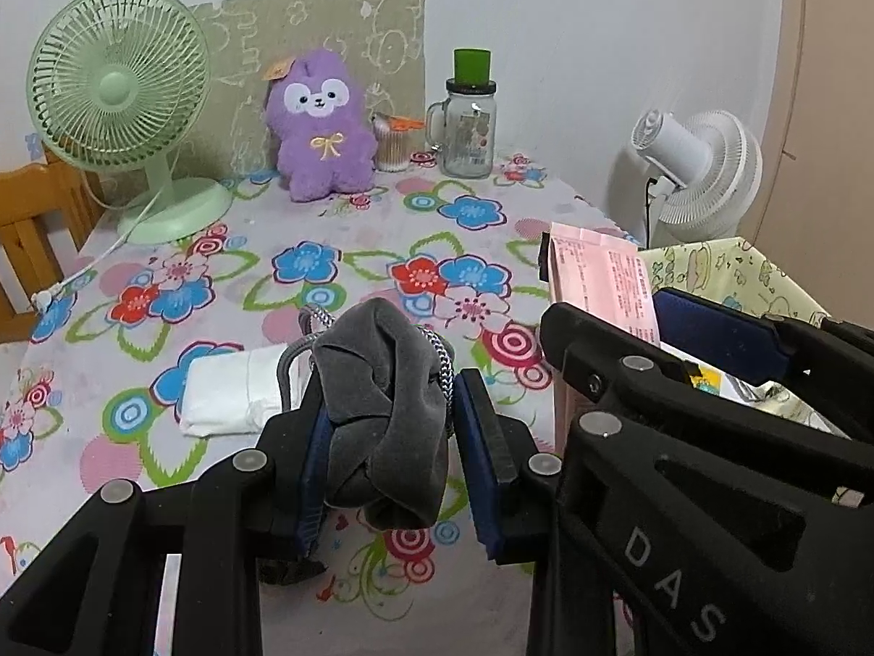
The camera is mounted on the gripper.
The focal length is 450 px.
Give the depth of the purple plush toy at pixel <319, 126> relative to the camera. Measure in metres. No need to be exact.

0.57 m.

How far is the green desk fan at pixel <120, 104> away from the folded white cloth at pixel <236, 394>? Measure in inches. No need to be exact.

13 in.

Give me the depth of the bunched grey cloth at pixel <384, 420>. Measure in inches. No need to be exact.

4 in.

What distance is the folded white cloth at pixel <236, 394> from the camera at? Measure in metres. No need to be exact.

0.29 m.

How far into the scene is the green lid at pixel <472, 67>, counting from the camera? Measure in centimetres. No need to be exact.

57 cm.

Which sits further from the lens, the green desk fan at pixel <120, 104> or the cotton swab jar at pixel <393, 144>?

The cotton swab jar.

